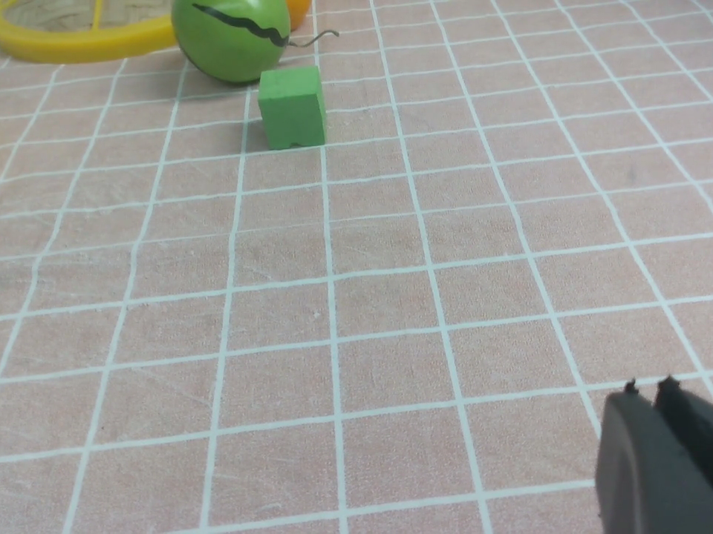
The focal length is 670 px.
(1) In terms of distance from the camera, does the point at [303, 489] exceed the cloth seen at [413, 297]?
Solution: no
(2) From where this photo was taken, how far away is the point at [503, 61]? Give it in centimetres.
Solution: Roughly 46.3 centimetres from the viewpoint.
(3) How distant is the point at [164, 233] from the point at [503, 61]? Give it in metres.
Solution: About 0.259 metres, straight-line.
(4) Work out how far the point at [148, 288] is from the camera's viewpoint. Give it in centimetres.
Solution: That's 32.6 centimetres.
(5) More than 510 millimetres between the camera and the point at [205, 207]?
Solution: no
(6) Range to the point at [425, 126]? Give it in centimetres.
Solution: Roughly 41.0 centimetres from the viewpoint.
